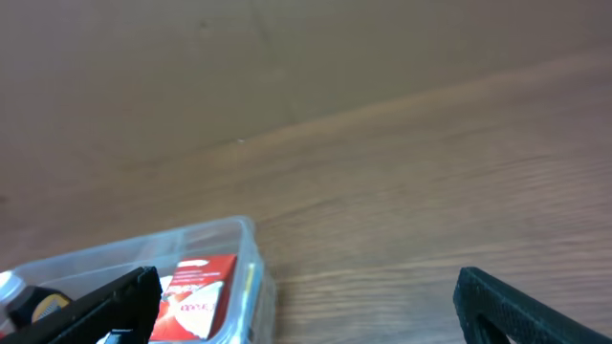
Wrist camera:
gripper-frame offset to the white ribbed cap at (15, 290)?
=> left 312 mm, down 185 mm, forward 175 mm
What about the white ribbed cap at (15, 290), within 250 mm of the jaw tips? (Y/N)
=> N
